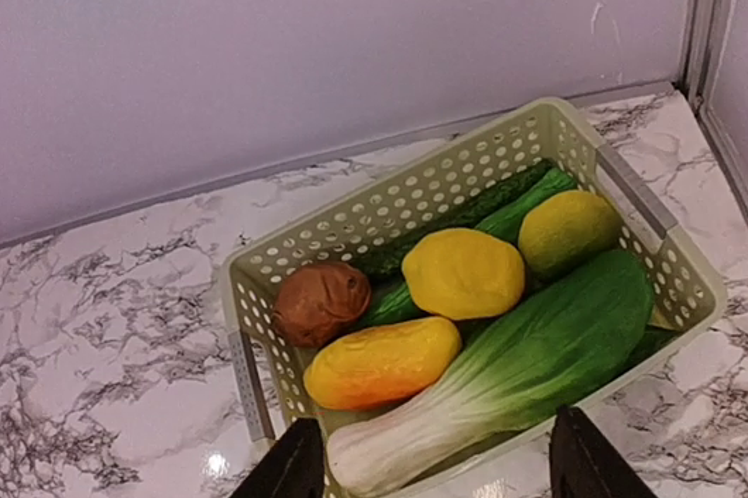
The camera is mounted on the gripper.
After spinning the image half a turn, is the basket @ (x=545, y=127) on the right-hand side?
Answer:
no
If the basket @ (x=545, y=127) were dragged vertically to the bottom of the photo, would the bottom-right quarter contain it?
Answer:
yes
